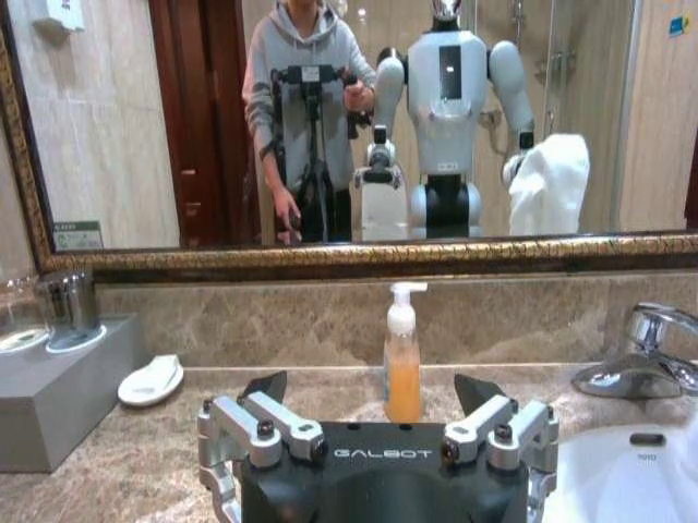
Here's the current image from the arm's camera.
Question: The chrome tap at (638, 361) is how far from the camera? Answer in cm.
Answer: About 41.7 cm

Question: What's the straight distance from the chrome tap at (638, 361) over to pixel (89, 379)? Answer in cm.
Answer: About 67.0 cm

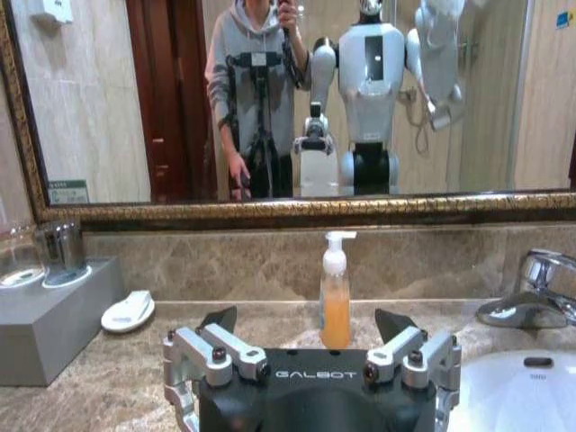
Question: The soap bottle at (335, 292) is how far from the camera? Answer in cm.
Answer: About 41.4 cm

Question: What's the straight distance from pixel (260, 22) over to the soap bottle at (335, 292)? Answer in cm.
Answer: About 103.2 cm

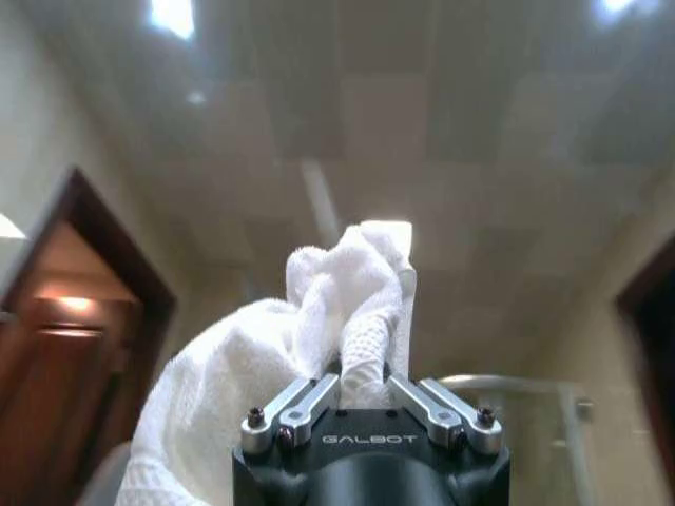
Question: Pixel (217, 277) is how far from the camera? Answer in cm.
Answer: About 166.9 cm

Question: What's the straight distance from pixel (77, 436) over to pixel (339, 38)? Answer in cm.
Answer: About 139.8 cm

